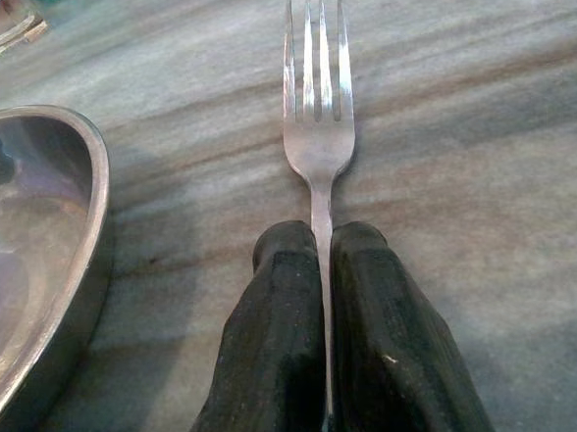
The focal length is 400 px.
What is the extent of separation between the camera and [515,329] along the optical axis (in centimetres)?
8.4

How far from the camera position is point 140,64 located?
21.5 centimetres

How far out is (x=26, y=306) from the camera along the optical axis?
123mm

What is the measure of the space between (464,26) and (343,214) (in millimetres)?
95

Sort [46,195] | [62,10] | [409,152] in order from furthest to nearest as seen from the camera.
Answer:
[62,10], [46,195], [409,152]

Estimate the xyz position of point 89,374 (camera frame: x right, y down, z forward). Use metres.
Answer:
(-0.053, 0.043, 0.104)

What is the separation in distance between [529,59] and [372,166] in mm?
65

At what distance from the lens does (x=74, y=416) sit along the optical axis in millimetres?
99

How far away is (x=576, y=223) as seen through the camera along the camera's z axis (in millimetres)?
94

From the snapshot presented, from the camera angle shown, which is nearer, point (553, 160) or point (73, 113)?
point (553, 160)

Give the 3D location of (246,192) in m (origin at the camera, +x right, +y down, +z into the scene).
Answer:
(-0.014, -0.008, 0.130)

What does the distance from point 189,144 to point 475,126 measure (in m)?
0.10

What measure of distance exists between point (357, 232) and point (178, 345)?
55 millimetres

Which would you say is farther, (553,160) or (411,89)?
(411,89)

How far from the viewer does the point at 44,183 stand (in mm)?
145

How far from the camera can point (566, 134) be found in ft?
0.36

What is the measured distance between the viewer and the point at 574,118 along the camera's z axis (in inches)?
4.42

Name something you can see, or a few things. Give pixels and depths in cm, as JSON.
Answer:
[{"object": "steel fork", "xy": [319, 142], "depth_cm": 13.6}]
